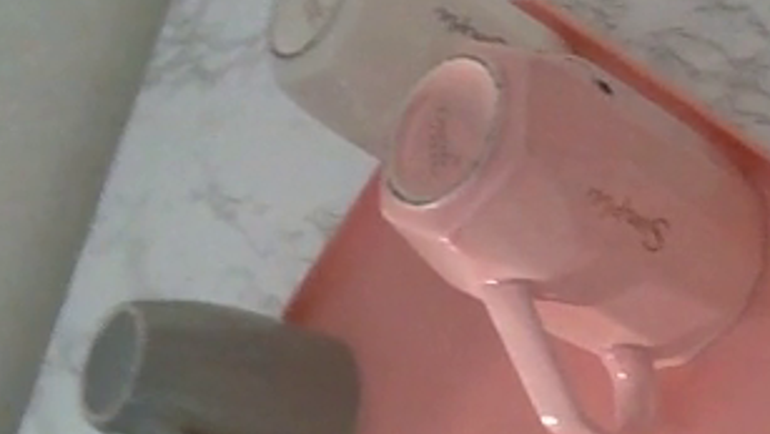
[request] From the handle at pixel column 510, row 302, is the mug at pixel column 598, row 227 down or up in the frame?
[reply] up
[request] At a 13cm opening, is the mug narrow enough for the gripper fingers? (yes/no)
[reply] yes
